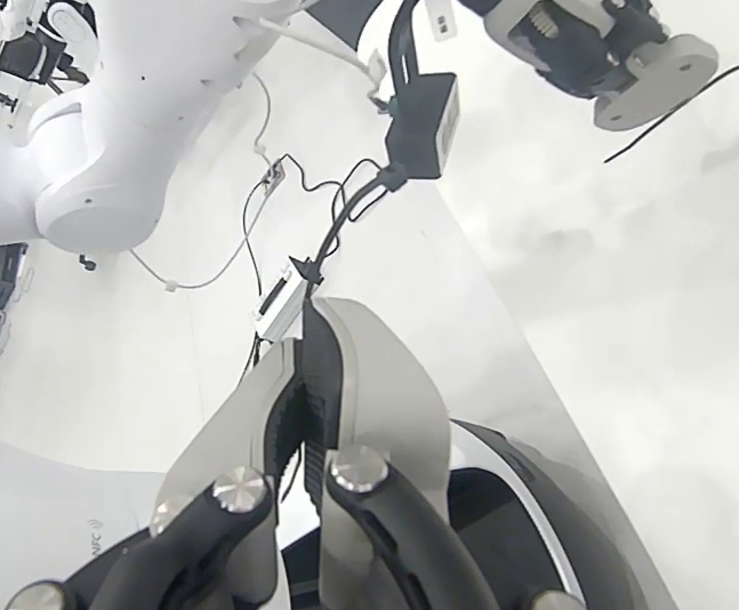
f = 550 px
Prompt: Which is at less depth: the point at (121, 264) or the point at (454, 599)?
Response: the point at (454, 599)

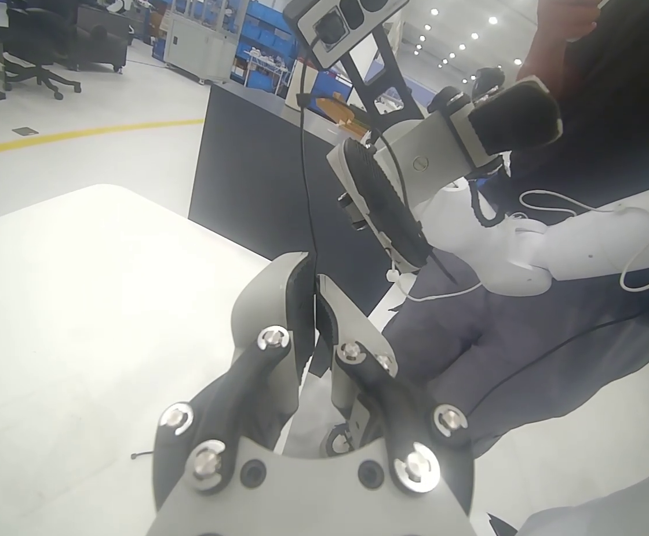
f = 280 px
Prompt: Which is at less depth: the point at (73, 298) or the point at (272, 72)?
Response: the point at (73, 298)

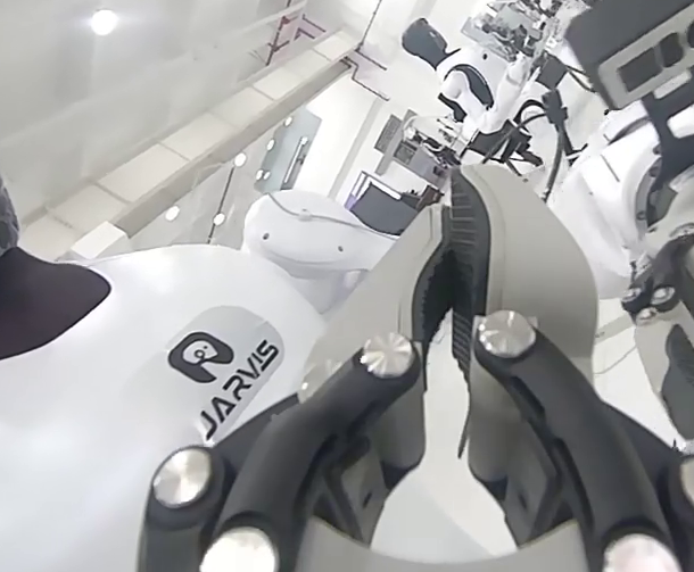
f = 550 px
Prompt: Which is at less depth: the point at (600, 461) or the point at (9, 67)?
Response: the point at (600, 461)

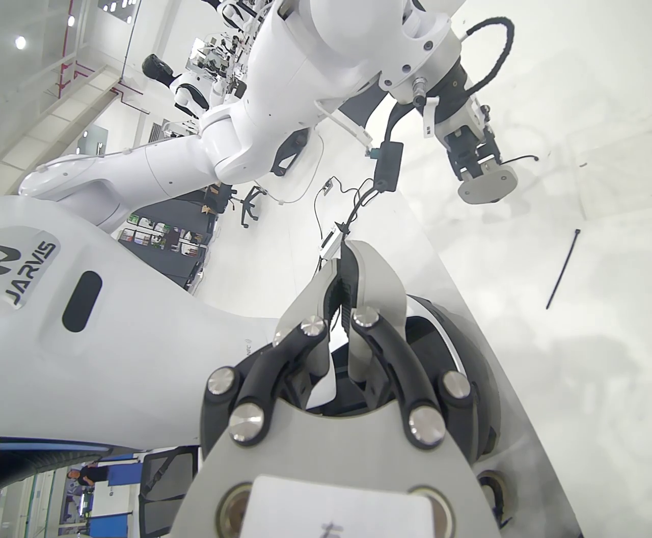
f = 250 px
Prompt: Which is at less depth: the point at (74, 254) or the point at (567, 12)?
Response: the point at (74, 254)

